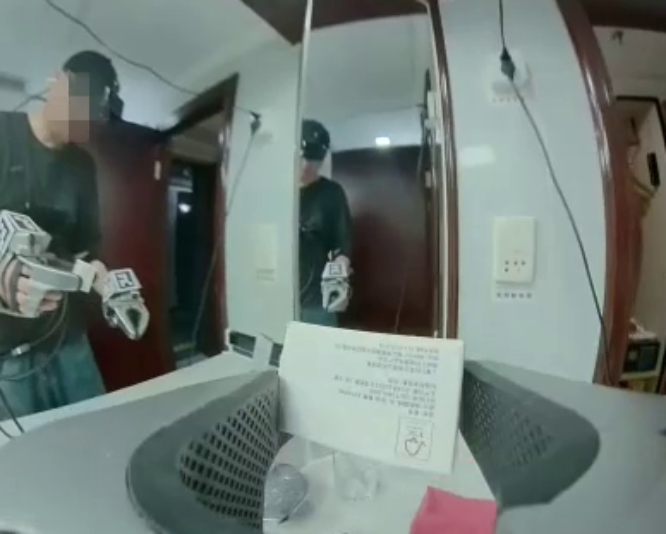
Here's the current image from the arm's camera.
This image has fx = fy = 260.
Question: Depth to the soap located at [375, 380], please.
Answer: From where the picture was taken, the soap located at [375, 380] is about 97 millimeters away.

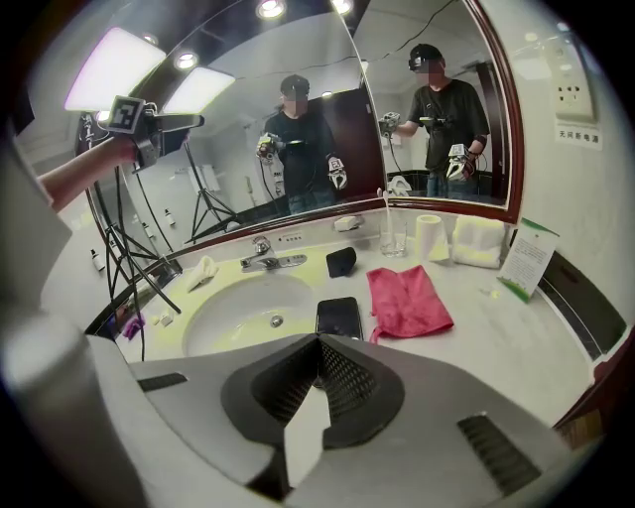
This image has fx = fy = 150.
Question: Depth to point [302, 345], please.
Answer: From where the picture was taken, point [302, 345] is about 87 millimeters away.

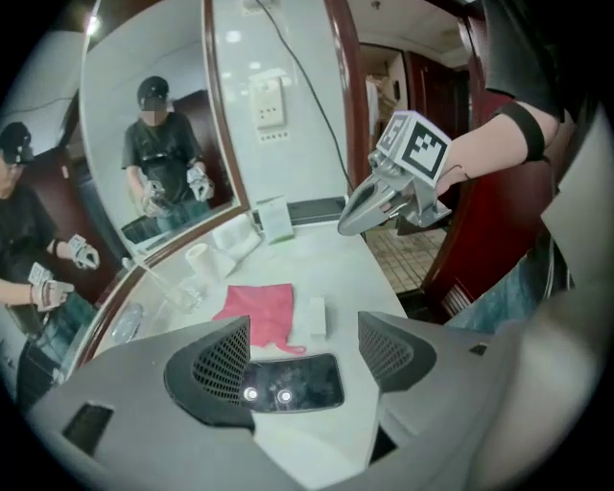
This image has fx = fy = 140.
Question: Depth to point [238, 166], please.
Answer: From where the picture was taken, point [238, 166] is about 412 millimeters away.

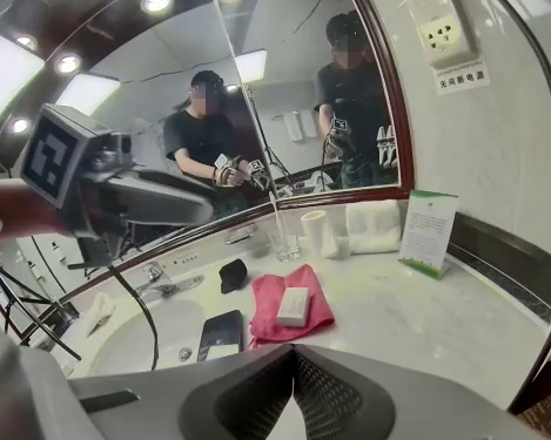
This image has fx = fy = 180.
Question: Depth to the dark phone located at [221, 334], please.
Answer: From where the picture was taken, the dark phone located at [221, 334] is about 263 millimeters away.

